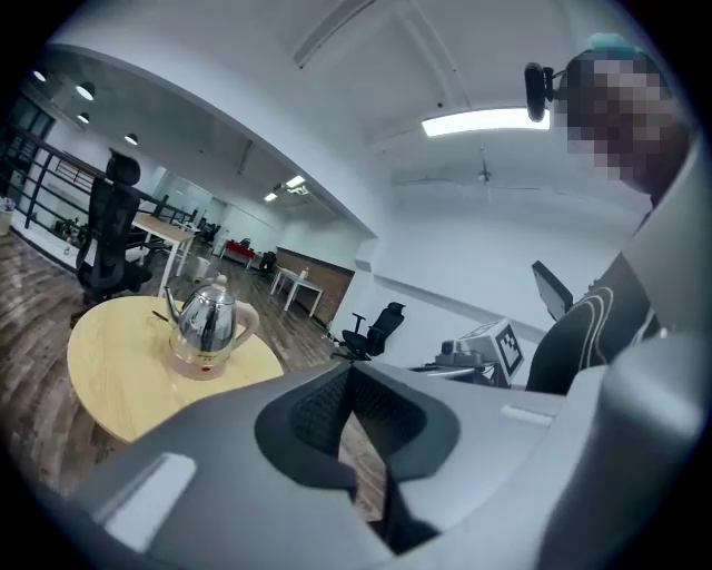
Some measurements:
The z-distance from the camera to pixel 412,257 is 2.6 m.
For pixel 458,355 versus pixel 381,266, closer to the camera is pixel 458,355.
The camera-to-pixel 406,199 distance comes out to 3.1 m.
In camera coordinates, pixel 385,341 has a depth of 2.5 m.
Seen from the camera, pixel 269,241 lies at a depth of 5.6 m.
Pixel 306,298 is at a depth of 4.3 m.
